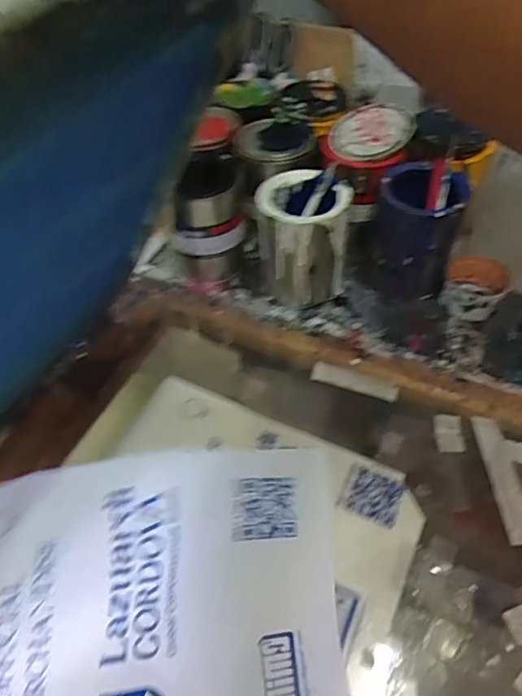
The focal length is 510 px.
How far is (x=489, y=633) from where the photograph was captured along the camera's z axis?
0.435 m

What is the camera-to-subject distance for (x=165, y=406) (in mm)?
585

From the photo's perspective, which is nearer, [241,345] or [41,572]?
[41,572]

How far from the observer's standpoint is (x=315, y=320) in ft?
2.137

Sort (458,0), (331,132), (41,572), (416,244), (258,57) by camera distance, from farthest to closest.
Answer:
(258,57) > (331,132) > (416,244) > (41,572) > (458,0)

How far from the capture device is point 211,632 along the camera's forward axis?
390 millimetres

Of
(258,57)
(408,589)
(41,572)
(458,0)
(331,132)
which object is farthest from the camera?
(258,57)

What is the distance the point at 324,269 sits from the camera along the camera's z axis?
2.087 ft

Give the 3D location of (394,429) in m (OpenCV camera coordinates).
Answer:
(0.144, 0.088, 0.553)

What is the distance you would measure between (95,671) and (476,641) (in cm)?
30.6

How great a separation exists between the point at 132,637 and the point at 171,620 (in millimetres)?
30

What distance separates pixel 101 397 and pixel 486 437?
438 mm

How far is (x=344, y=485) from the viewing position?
51.4cm

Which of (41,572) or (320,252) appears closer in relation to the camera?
(41,572)

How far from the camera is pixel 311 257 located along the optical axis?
607 mm

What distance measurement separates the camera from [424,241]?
1.968 feet

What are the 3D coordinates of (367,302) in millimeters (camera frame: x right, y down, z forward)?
(140, -60, 676)

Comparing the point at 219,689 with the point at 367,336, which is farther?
the point at 367,336

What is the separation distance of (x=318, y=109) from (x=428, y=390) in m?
0.415

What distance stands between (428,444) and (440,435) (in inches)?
0.71

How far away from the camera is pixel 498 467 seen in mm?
537

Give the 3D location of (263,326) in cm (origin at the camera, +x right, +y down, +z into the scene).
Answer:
(0.4, -2.7, 65.6)

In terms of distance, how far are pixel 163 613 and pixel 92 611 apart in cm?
5.0
